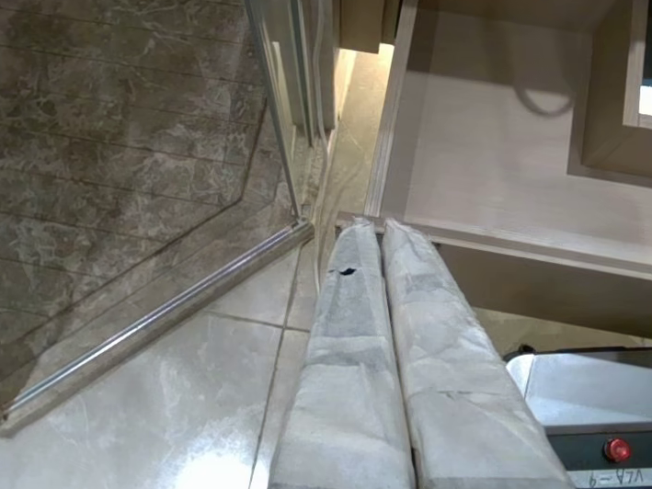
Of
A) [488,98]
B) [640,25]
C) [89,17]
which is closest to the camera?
[640,25]

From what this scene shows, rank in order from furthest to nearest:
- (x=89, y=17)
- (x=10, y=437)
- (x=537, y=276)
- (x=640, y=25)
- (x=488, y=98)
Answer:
(x=89, y=17) > (x=10, y=437) > (x=488, y=98) > (x=640, y=25) > (x=537, y=276)

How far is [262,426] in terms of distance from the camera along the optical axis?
895mm

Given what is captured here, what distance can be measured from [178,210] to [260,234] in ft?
0.471

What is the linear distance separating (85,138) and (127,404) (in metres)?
0.459

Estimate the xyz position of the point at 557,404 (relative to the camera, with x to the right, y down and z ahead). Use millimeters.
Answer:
(275, 192, 700)

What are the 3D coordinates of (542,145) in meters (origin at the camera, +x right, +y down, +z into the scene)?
(0.274, -0.125, 0.763)

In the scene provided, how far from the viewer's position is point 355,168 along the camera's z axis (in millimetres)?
1028

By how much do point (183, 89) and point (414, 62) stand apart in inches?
17.80

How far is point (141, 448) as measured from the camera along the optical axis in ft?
2.916

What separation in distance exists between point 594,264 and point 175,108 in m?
0.768

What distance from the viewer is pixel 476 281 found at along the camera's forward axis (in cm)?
62.1

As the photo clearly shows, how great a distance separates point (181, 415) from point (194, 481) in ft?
0.328

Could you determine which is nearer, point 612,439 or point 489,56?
point 612,439

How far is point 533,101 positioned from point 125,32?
28.82 inches

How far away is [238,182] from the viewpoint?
3.303ft

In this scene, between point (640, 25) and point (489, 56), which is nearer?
point (640, 25)

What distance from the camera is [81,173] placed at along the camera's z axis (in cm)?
100.6

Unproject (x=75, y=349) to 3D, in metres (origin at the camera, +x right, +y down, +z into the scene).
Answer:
(-0.389, 0.164, 0.911)

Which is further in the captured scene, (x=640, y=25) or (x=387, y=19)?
(x=387, y=19)

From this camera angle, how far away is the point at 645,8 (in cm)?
67.2

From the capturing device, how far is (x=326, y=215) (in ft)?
3.327

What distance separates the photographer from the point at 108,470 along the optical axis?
879mm
